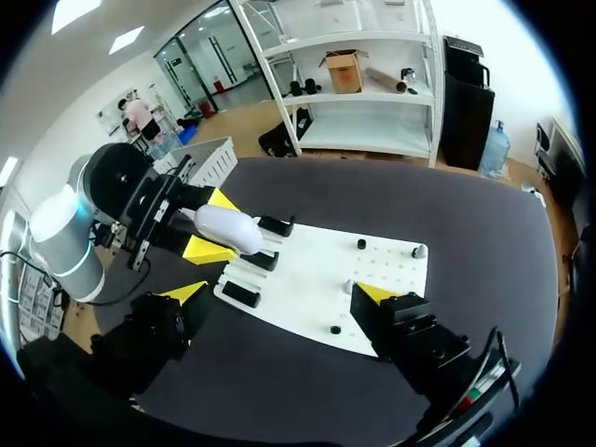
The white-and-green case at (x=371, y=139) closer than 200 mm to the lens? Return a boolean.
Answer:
I'd need a view that shows the white-and-green case, and this one doesn't.
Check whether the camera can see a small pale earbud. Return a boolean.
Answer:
false
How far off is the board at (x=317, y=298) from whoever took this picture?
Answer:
Depth: 238 mm.
